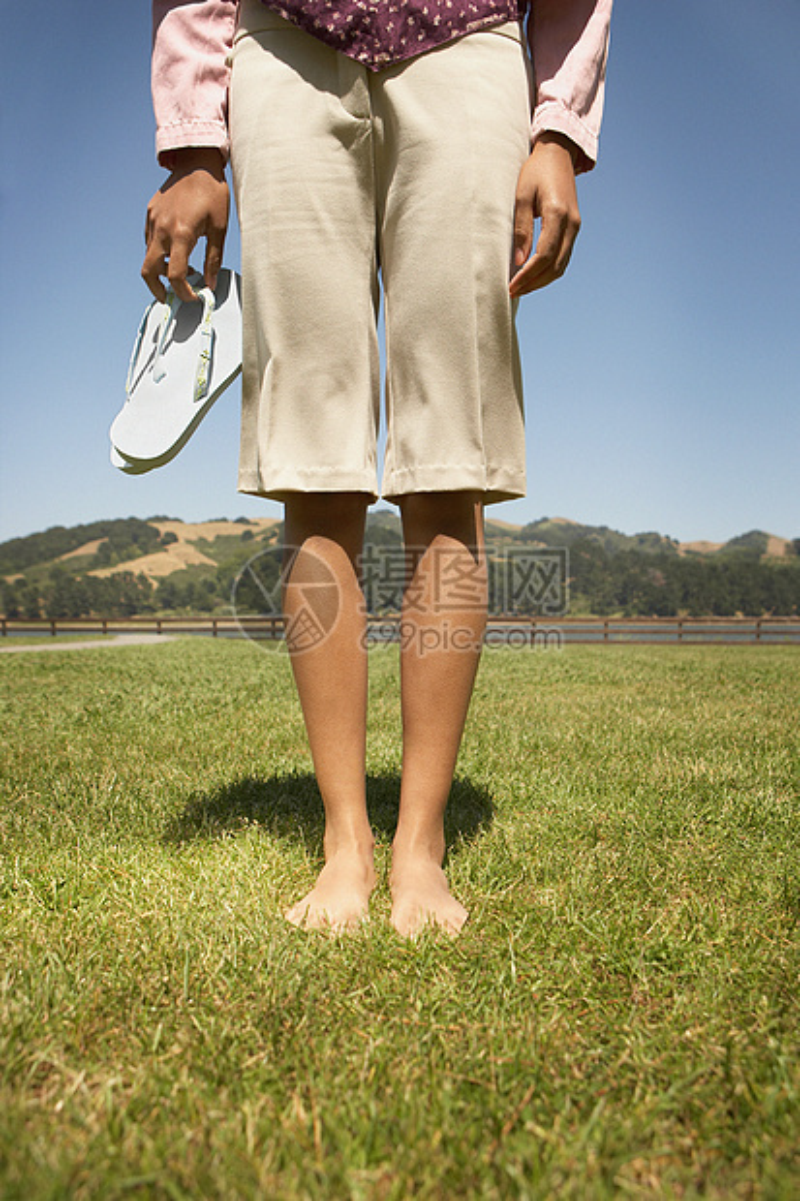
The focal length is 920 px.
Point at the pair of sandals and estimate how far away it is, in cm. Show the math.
Position in the image: (177, 372)
Opposite edges: (126, 473), (229, 272)
Size in the image = √((229 - 126)² + (473 - 272)²) = 226 px
Physical size ≈ 23.0 cm
Depth = focal length × physical size / size in the image = 920 × 23.0 / 226 = 93.6 cm
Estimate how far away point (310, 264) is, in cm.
80.6
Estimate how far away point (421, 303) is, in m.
0.810
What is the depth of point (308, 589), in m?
0.856
